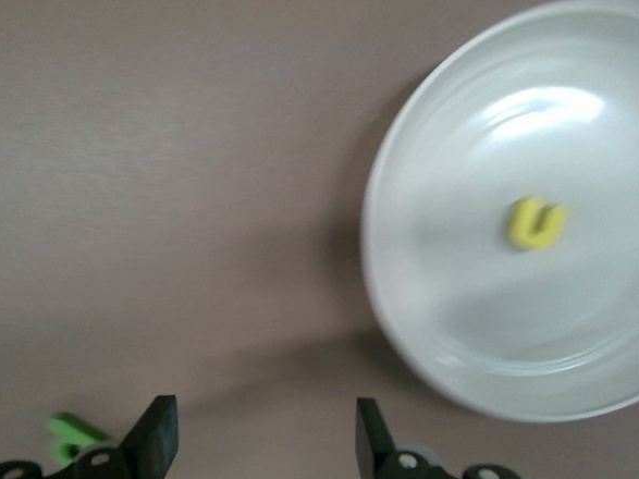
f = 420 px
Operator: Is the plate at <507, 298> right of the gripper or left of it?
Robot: Right
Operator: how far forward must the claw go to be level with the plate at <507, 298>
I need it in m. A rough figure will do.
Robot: 0.06 m
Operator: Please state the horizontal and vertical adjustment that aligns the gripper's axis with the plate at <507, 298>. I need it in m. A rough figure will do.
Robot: Right: 0.12 m and up: 0.03 m
